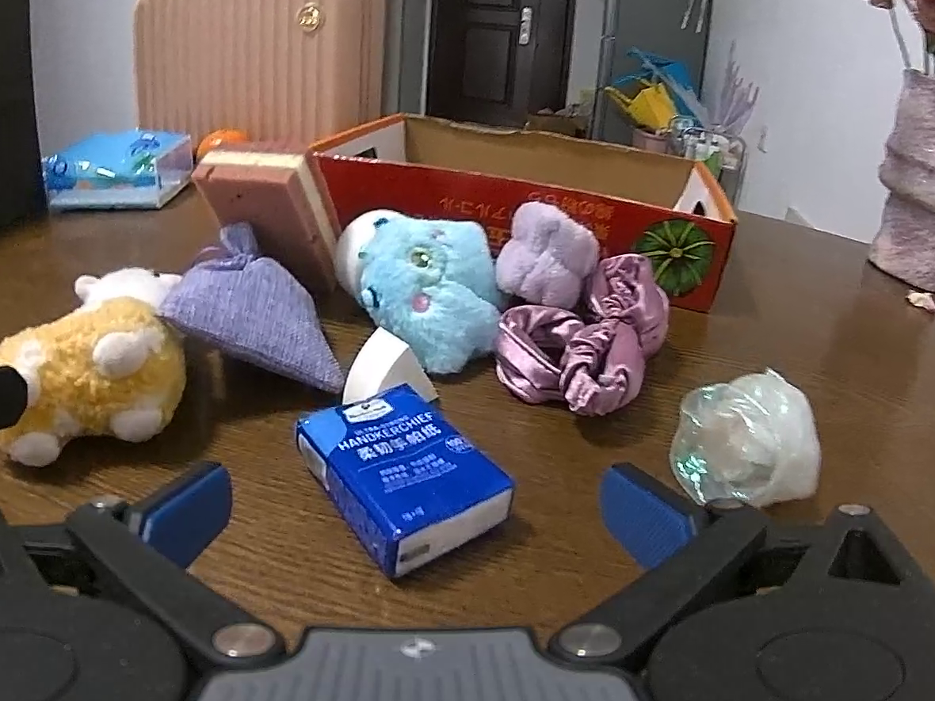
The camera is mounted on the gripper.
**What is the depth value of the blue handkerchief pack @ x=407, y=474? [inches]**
Around 7.9 inches.

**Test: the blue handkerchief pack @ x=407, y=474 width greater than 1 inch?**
yes

